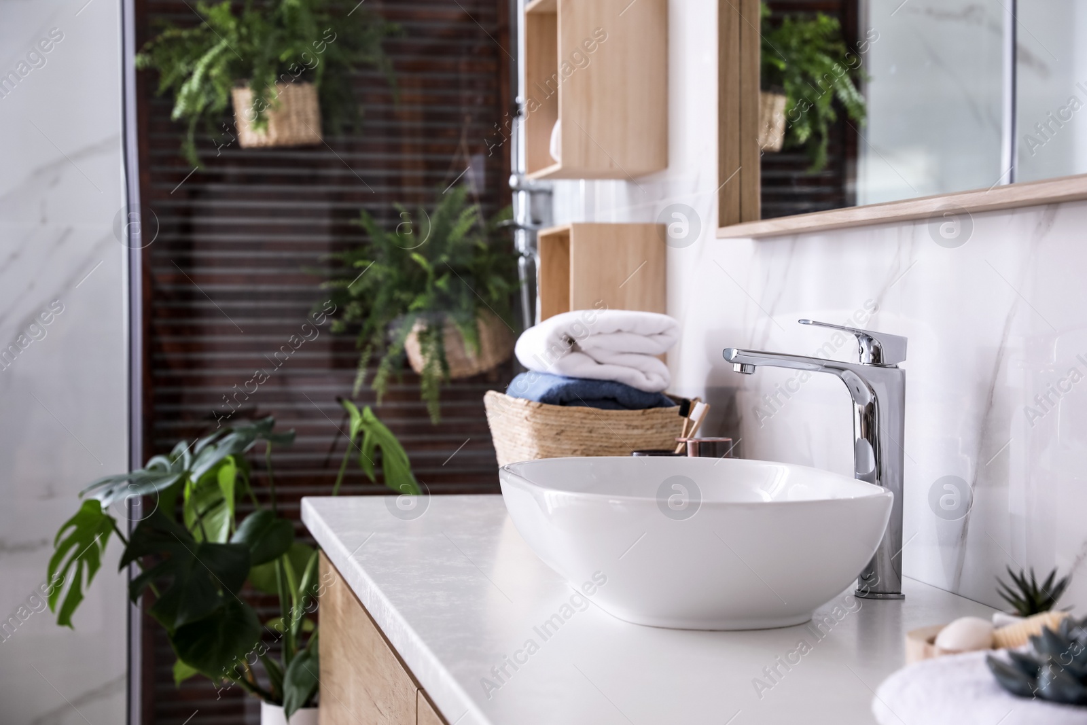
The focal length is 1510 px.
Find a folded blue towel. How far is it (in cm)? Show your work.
Position in the image: (584, 393)
Endpoints: (510, 384), (675, 403)
Size in the image = √((675 − 510)² + (403 − 384)²) = 166 px
True size ≈ 22.6 cm
Depth = focal length × true size / size in the image = 1510 × 22.6 / 166 = 205.6 cm
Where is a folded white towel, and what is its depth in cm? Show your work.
Position in the image: (602, 347)
Endpoints: (518, 342), (670, 347)
Size in the image = √((670 − 518)² + (347 − 342)²) = 152 px
True size ≈ 20.9 cm
Depth = focal length × true size / size in the image = 1510 × 20.9 / 152 = 207.6 cm
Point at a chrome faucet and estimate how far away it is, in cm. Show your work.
Position in the image: (869, 433)
Endpoints: (834, 326), (901, 598)
Size in the image = √((901 − 834)² + (598 − 326)²) = 280 px
True size ≈ 30.6 cm
Depth = focal length × true size / size in the image = 1510 × 30.6 / 280 = 165.0 cm
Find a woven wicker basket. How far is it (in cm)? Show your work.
Position in the image: (574, 429)
Endpoints: (487, 423), (679, 431)
Size in the image = √((679 − 487)² + (431 − 423)²) = 192 px
True size ≈ 25.7 cm
Depth = focal length × true size / size in the image = 1510 × 25.7 / 192 = 202.1 cm
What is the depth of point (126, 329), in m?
2.960
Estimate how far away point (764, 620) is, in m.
1.519
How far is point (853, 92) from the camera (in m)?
1.783
